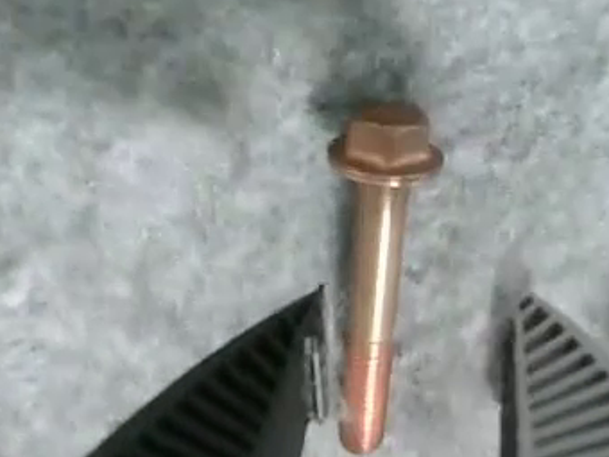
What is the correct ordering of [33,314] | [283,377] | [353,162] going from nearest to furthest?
[283,377] → [353,162] → [33,314]

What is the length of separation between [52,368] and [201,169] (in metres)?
0.05

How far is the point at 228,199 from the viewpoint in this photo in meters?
0.15

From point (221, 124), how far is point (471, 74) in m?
0.05

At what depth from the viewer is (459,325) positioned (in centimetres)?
16.0

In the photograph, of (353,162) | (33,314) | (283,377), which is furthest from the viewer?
(33,314)

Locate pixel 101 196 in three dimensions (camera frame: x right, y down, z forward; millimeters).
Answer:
(-38, -6, 153)

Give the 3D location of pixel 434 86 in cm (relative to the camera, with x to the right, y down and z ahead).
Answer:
(2.3, -2.5, 14.2)

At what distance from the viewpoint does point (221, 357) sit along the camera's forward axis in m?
0.12

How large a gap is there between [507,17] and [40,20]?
80 mm

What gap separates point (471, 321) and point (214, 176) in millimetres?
58

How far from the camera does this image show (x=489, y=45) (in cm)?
13.9

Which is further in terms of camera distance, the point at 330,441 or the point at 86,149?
the point at 330,441

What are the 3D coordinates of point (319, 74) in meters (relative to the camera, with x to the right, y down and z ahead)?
(0.003, -0.027, 0.142)

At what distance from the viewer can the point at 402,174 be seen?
0.14 meters

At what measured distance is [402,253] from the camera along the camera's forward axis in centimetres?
15.1

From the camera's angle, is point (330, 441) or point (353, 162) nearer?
point (353, 162)

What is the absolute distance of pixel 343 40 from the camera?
0.14 m

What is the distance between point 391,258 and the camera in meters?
0.15

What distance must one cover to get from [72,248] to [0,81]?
3.3cm

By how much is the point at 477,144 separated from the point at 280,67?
1.51 inches

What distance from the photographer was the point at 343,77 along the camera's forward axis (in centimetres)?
14.2

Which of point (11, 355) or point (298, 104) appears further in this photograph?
point (11, 355)
